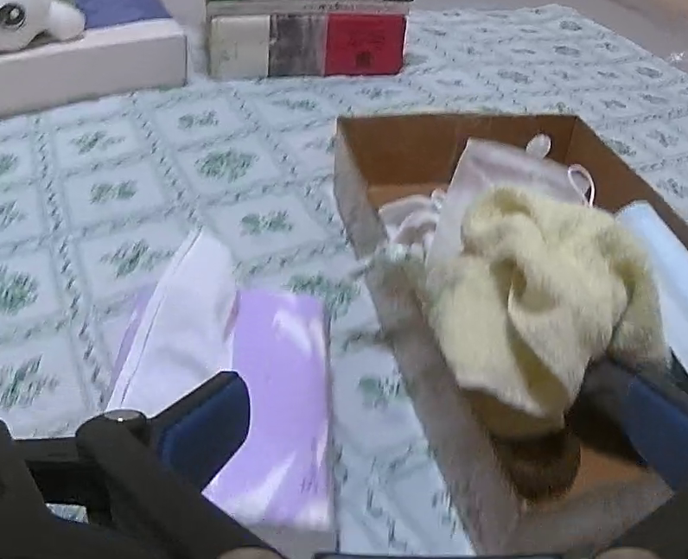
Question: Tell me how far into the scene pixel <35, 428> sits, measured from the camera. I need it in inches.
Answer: 12.3in.

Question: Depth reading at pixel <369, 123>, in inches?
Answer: 19.0in or so.

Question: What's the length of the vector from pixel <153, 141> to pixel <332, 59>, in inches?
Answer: I'd say 9.7in.

